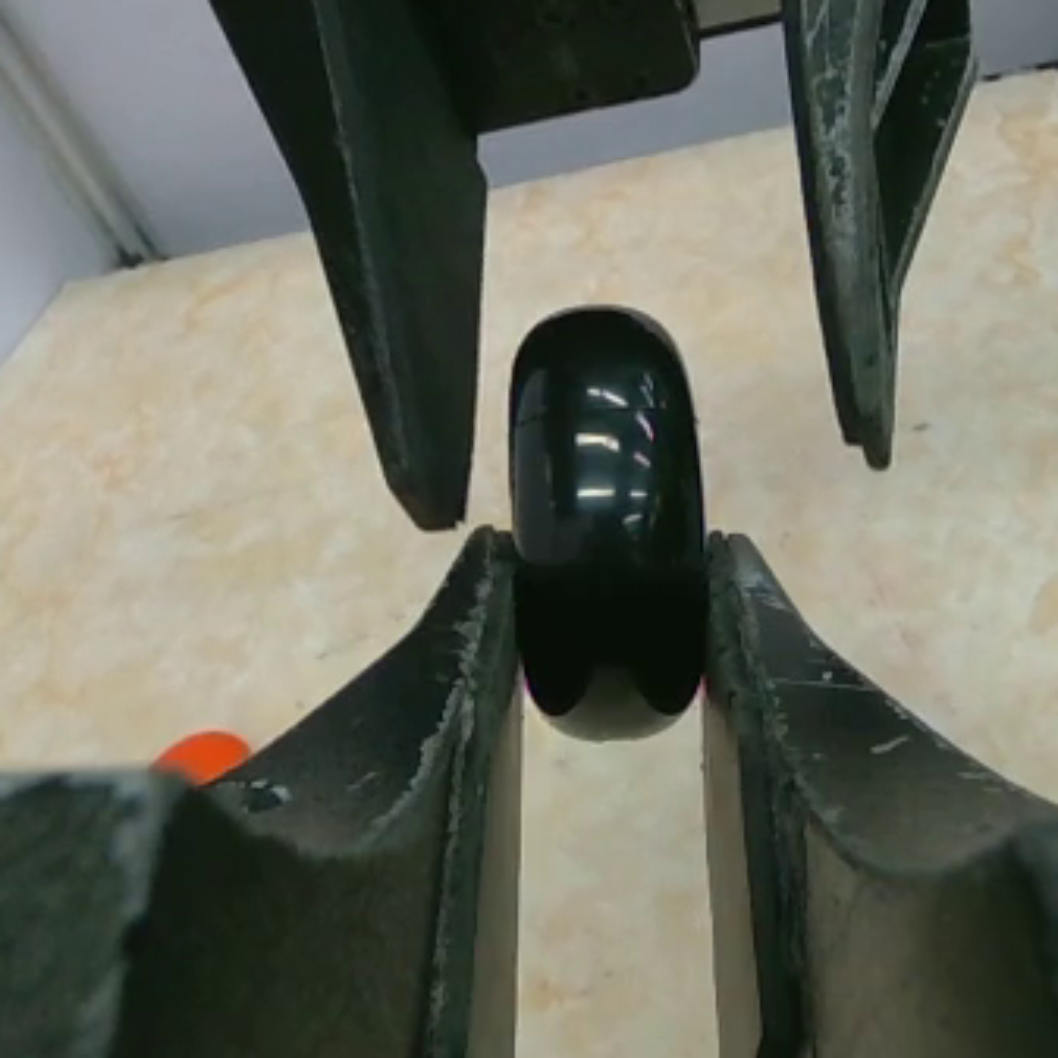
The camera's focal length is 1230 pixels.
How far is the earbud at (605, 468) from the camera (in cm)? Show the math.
True size ≈ 4.6 cm
Edges: (599, 308), (616, 735)
Size in the image = sqrt((616 - 599)^2 + (735 - 308)^2) = 427 px
Distance from the camera = focal length * true size / size in the image = 1230 * 4.6 / 427 = 13.3 cm
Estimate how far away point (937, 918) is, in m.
0.044
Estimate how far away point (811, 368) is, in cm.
55.9
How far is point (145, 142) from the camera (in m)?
0.903
